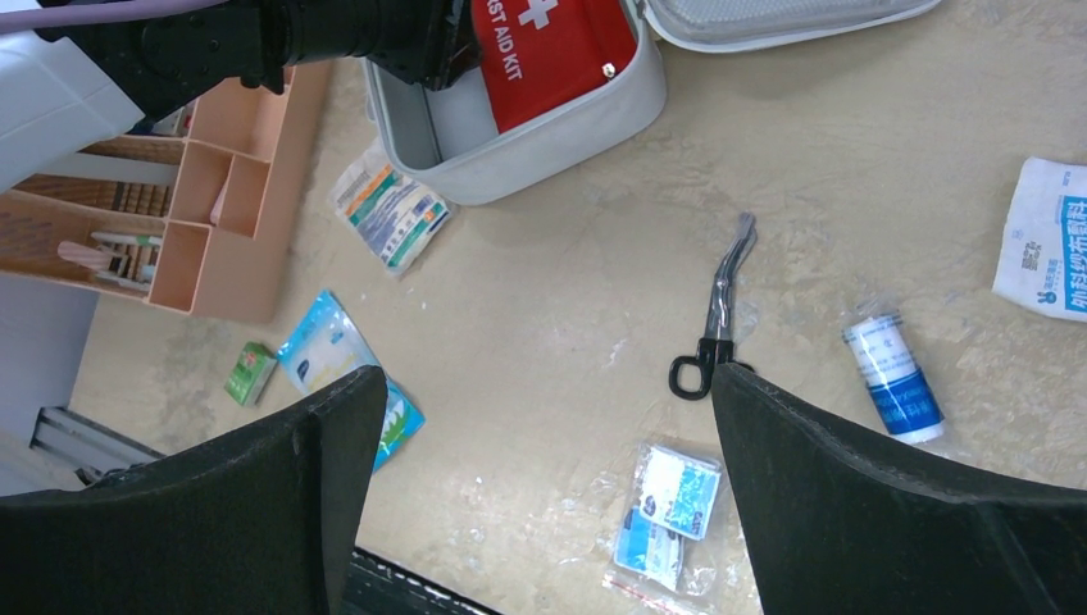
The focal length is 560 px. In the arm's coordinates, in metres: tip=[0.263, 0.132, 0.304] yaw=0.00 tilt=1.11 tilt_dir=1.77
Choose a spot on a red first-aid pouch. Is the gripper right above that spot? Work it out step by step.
Red first-aid pouch: at (553, 41)
Where the gripper would land: (698, 400)
Gap right in the picture ≈ -0.100 m
Gap up in the picture ≈ 0.302 m
Picture right, in the arm's axes = (cos(yaw), sin(yaw)) = (cos(0.00), sin(0.00)) = (1.000, 0.000)
Picture up, in the arm's axes = (-sin(yaw), cos(yaw)) = (0.000, 1.000)
Move = gap right * picture right + gap up * picture up = -0.100 * (1.000, 0.000) + 0.302 * (0.000, 1.000) = (-0.100, 0.302) m
Goal = tip + move = (0.263, 0.132) + (-0.100, 0.302) = (0.163, 0.434) m
Length of the move = sqrt((-0.100)^2 + 0.302^2) = 0.318 m
Lined up (within 0.02 m)? 0.318 >= 0.02, so no
